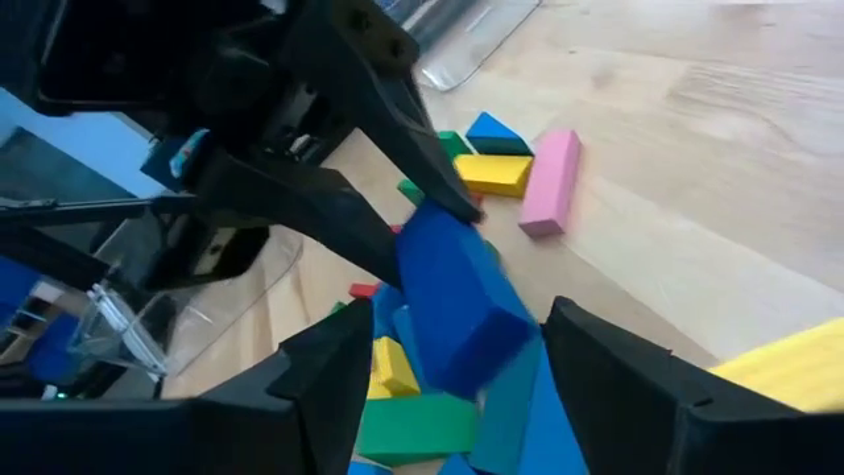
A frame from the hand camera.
Q1. Turn this picture upside down. Is the green block at (417,428) then on the left or right of the pink block at (546,203)?
A1. right

Q2. Suppose the robot spins its wrist half a turn around the camera's viewing axis. Would the green block at (417,428) then appear left or right of the pink block at (546,203)?
A2. right

Q3. Viewing this photo on a small screen that starts at the top and scrolls down, which of the yellow block at (493,173) or the green block at (417,428) comes into view last?
A3. the green block

Q4. For a time-of-flight sensor at the lens, would the pink block at (546,203) or the blue block at (476,325) return its echo earlier? Answer the pink block at (546,203) or the blue block at (476,325).
A4. the blue block

